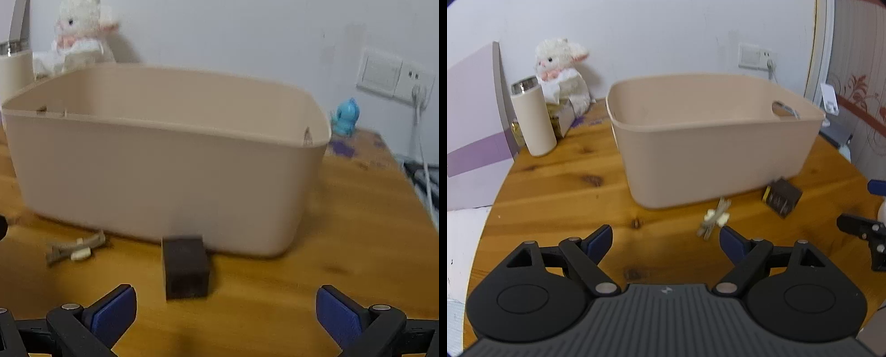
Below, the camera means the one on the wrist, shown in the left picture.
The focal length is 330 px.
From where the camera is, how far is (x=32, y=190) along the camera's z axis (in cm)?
28.1

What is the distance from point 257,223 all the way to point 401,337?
186 millimetres

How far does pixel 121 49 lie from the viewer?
0.696 m

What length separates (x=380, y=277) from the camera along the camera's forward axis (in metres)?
0.285

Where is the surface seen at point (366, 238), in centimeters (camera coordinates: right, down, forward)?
(16.2, 6.3, 34.0)

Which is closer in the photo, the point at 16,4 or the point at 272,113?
the point at 272,113

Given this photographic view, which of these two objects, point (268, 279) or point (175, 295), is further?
point (268, 279)

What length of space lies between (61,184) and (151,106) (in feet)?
0.635

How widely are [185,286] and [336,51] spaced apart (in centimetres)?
58.3

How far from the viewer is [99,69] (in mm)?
405

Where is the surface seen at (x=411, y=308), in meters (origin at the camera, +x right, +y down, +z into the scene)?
(0.175, 0.115, 0.251)

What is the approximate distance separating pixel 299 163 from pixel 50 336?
0.195 meters

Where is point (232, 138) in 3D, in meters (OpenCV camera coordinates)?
(0.008, -0.027, 0.222)

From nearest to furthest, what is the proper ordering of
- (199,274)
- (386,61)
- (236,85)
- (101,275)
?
(199,274), (101,275), (236,85), (386,61)

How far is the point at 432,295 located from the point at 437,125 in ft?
1.768

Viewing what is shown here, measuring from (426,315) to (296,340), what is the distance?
0.135 metres

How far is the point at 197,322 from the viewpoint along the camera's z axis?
0.228 m

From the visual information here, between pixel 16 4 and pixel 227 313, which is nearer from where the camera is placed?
pixel 227 313

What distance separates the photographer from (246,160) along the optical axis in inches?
9.07

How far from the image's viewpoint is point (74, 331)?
7.4 centimetres

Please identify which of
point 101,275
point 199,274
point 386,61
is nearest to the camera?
point 199,274

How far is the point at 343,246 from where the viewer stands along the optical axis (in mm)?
323

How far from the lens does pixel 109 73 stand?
41.1cm
